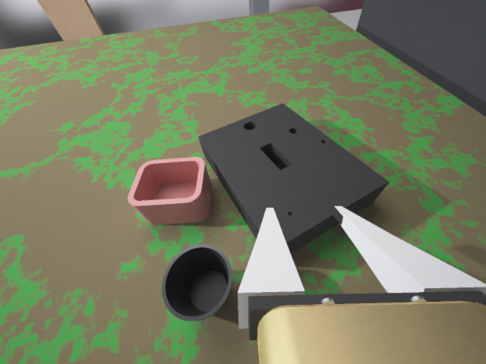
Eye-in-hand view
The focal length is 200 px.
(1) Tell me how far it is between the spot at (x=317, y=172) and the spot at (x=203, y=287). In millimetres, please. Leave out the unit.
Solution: 159
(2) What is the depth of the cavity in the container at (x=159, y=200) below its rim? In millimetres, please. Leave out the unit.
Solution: 36
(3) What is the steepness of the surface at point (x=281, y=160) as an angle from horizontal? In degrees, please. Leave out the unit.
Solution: 89
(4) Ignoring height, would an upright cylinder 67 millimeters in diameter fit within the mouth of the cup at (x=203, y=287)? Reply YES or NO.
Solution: NO.
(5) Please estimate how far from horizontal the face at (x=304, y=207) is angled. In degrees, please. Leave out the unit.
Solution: 0
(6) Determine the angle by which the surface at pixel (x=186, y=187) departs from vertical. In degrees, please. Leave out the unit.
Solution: 90
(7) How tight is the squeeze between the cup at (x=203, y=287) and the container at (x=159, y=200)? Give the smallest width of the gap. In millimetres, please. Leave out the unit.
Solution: 49
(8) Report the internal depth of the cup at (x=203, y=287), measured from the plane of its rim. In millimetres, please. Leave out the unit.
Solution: 40
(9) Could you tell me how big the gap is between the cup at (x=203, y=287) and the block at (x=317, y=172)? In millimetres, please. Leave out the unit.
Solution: 37
